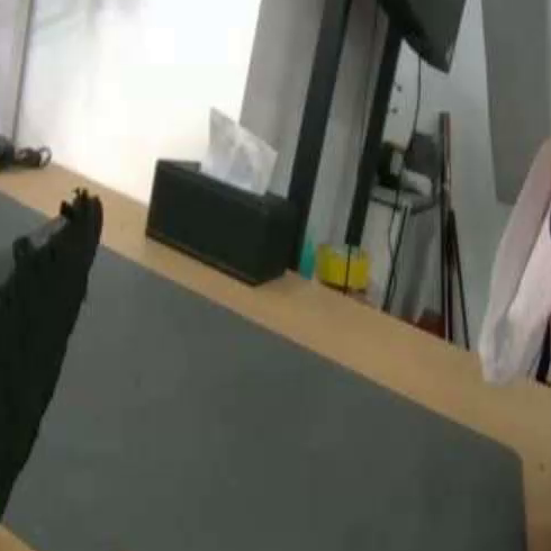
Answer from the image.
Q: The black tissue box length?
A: Approx. 236 mm
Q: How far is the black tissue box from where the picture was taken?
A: Approx. 804 mm
